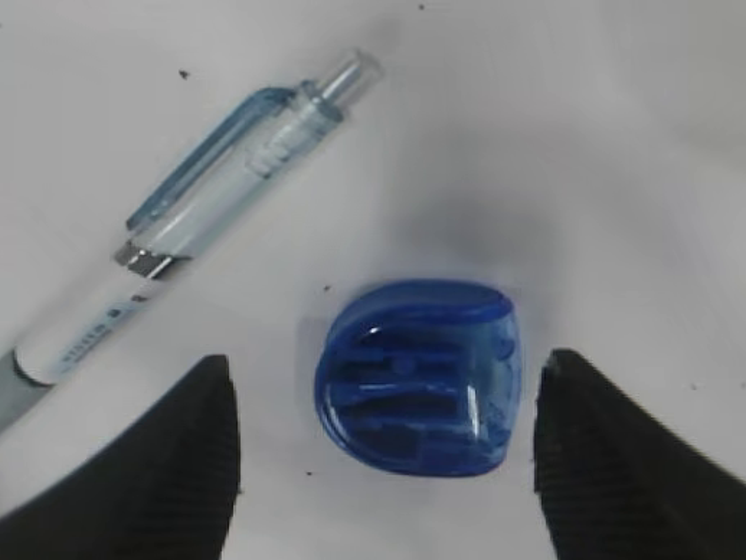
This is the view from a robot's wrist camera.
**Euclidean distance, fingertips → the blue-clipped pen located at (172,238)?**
~5.3 centimeters

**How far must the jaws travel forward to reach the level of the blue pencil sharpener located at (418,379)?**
~1.3 centimeters

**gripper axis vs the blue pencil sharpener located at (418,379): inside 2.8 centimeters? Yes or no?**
yes

